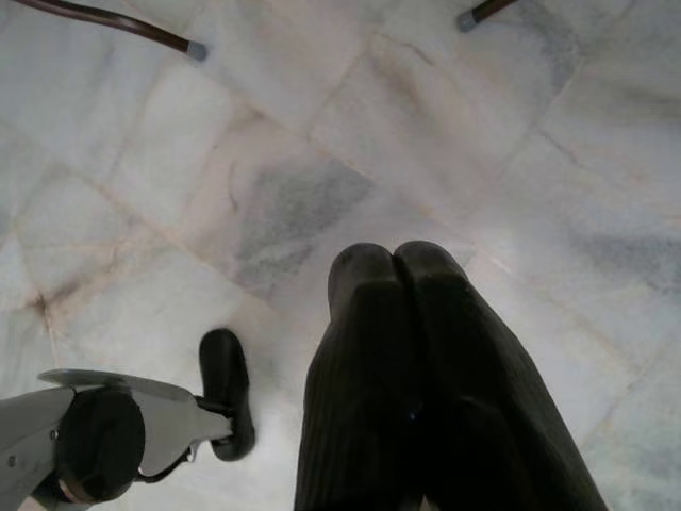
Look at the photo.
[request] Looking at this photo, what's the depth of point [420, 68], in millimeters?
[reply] 647
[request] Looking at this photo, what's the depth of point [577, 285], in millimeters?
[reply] 605
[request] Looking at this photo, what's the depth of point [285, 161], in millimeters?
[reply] 663
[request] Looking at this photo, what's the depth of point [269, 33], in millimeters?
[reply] 678
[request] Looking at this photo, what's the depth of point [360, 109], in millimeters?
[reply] 653
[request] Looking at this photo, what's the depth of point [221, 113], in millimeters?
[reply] 679
